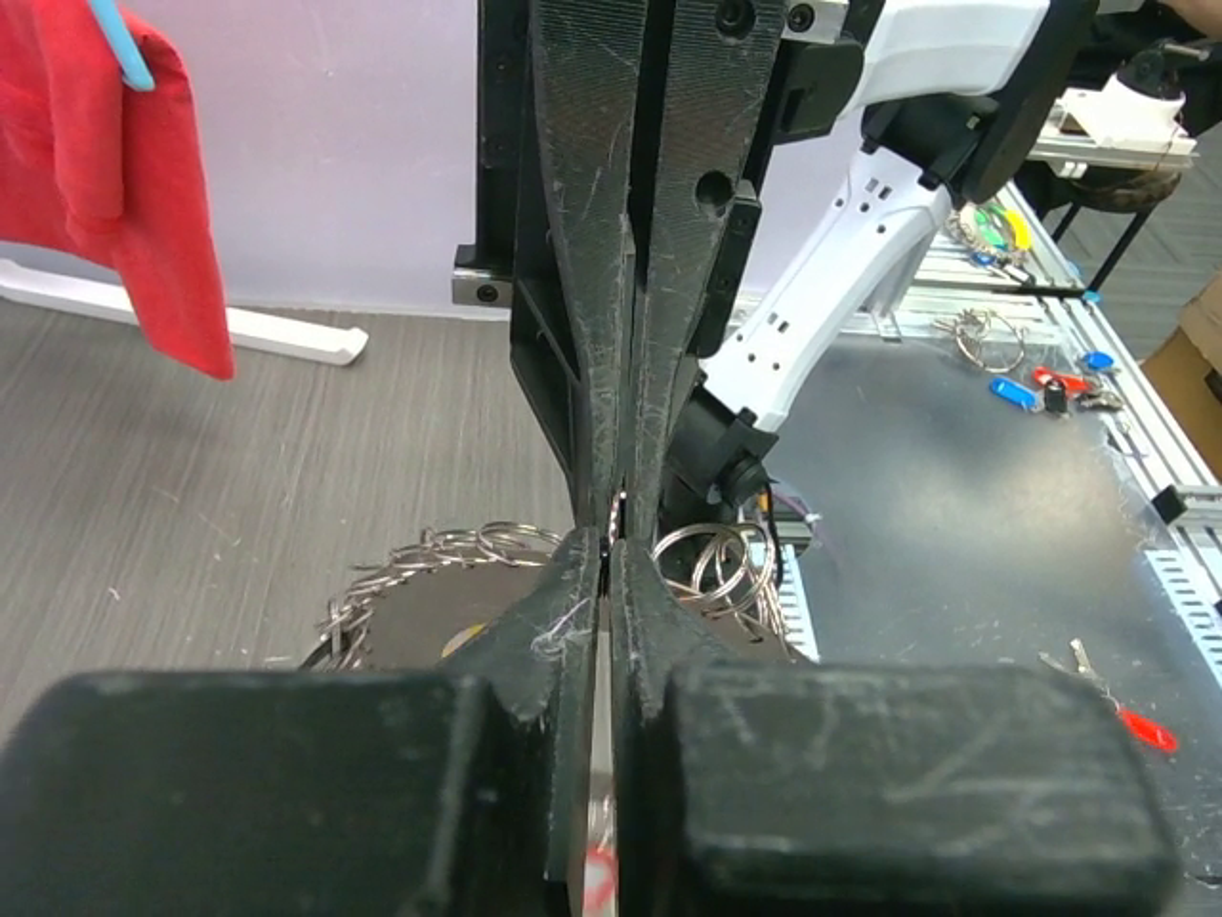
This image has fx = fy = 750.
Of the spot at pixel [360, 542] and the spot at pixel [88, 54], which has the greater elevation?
the spot at pixel [88, 54]
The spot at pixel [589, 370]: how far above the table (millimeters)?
approximately 417 millimetres
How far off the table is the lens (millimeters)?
approximately 524 millimetres
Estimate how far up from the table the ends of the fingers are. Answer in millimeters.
approximately 398 millimetres
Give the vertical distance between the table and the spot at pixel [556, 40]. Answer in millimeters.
approximately 464 millimetres
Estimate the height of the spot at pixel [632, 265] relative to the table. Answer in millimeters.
approximately 431 millimetres
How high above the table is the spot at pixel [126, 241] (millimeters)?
approximately 214 millimetres
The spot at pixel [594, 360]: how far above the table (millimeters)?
approximately 418 millimetres
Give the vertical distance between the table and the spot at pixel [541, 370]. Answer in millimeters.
approximately 386 millimetres
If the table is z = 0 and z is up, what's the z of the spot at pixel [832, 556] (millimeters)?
approximately 0 millimetres
